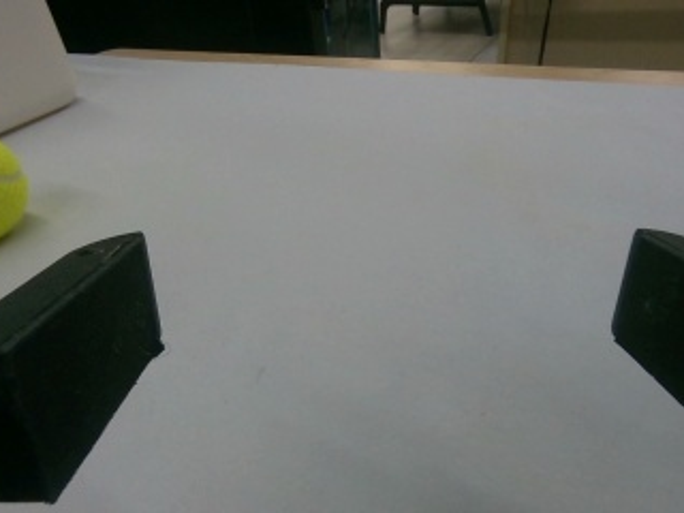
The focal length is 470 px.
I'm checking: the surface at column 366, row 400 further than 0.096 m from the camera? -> yes
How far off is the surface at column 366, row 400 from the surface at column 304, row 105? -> Estimated: 0.287 m.
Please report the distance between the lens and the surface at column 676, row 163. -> 0.248 m, roughly.
